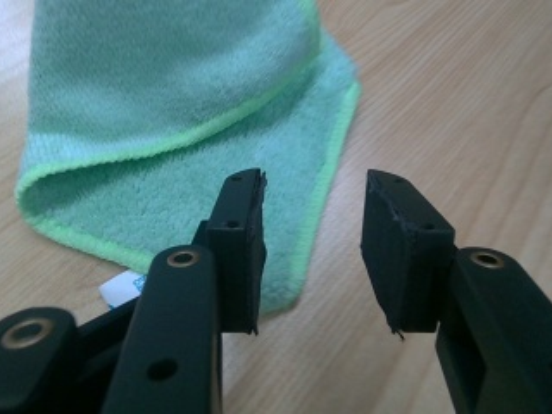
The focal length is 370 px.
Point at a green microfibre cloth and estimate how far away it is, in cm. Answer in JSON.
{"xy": [192, 90], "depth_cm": 15.2}
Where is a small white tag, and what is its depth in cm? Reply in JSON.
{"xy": [121, 288], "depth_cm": 13.0}
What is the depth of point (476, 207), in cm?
16.1
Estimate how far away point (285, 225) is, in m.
0.15
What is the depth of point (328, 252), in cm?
14.5
